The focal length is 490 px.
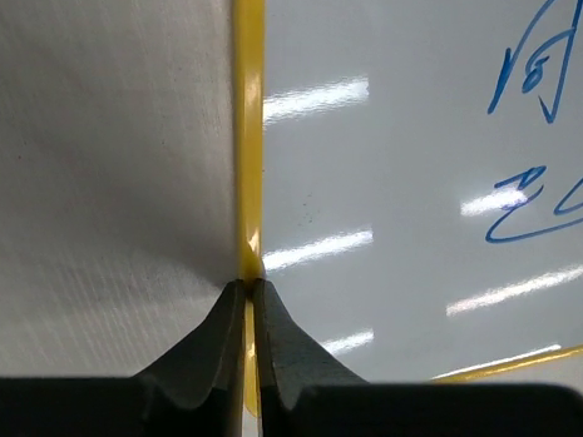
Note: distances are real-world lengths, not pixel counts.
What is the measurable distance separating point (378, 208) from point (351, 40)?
53 mm

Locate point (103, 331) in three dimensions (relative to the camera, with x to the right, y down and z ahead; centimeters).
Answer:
(-5.8, 3.5, 14.7)

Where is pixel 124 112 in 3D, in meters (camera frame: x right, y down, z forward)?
(-0.039, -0.025, 0.114)

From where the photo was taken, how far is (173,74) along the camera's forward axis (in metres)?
0.113

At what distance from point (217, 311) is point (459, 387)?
85 mm

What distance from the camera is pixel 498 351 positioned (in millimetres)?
225

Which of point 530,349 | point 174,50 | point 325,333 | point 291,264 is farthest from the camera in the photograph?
point 530,349

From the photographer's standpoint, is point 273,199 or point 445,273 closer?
point 273,199

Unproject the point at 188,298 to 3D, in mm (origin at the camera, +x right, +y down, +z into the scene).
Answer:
(-32, 25, 150)

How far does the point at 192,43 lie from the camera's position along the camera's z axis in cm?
11.1

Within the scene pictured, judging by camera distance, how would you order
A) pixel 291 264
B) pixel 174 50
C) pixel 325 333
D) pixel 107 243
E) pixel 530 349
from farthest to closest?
1. pixel 530 349
2. pixel 325 333
3. pixel 291 264
4. pixel 107 243
5. pixel 174 50

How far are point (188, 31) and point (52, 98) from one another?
0.034 metres

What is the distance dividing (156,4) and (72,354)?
10.7 centimetres

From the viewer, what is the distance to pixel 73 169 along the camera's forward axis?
0.118m

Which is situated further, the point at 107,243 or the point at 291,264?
the point at 291,264

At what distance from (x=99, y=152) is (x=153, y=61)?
2.6 cm

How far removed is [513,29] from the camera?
5.29 inches

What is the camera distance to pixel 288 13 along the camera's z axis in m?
0.114

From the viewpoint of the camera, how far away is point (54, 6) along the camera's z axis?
99 mm

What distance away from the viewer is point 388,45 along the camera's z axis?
0.126 meters

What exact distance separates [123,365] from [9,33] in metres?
0.105

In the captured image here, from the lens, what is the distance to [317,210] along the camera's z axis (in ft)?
0.482

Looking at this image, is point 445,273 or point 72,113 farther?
point 445,273
